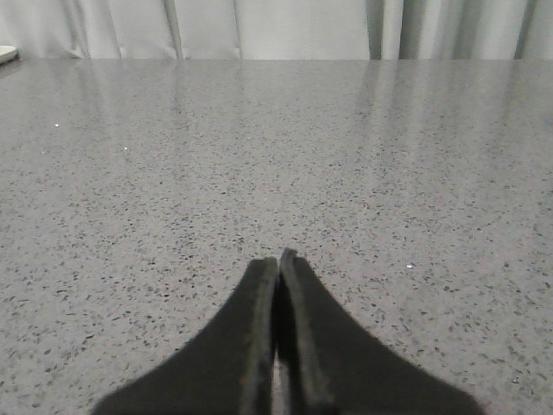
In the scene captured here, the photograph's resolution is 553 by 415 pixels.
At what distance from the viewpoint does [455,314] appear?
19.8 centimetres

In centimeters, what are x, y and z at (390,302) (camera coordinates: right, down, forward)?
(5.3, 4.4, 20.5)

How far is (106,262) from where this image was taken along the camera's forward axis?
0.231 metres

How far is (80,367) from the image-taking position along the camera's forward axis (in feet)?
0.576

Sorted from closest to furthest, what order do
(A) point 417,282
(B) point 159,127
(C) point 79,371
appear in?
(C) point 79,371 → (A) point 417,282 → (B) point 159,127

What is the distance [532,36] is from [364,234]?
0.599 metres

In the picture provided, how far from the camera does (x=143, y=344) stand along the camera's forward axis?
18.5 centimetres

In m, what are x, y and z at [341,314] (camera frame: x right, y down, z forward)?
(0.013, 0.021, 0.087)

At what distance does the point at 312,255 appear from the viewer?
0.235 m

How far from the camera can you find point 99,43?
643mm

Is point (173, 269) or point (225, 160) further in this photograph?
point (225, 160)

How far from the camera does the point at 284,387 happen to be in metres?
0.099

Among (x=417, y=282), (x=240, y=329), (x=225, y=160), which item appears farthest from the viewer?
(x=225, y=160)

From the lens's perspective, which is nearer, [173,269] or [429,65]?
[173,269]

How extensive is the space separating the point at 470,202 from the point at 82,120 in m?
0.353

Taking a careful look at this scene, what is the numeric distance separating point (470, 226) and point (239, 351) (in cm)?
22.2

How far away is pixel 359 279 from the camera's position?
21.9cm

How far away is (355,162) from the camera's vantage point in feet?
1.100

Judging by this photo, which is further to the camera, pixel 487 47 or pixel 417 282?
pixel 487 47

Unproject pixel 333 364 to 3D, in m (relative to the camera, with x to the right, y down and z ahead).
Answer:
(0.009, 0.025, 0.069)

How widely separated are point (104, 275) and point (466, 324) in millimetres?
174

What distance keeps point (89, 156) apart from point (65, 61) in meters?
0.372

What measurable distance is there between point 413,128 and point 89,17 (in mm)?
505
